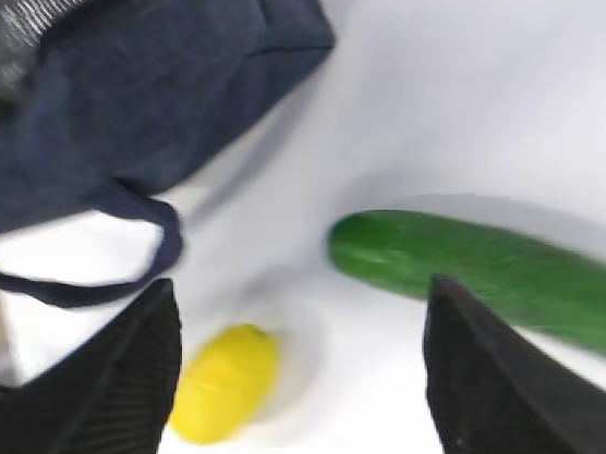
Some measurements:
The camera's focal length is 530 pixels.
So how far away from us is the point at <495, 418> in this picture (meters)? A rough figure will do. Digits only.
0.08

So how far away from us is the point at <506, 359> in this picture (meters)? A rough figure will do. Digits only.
0.08

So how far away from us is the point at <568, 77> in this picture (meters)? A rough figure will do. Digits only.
0.24

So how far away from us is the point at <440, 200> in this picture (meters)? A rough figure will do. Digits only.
0.28

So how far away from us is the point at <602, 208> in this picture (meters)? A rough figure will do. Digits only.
0.22

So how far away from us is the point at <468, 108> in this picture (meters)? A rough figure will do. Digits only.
0.27

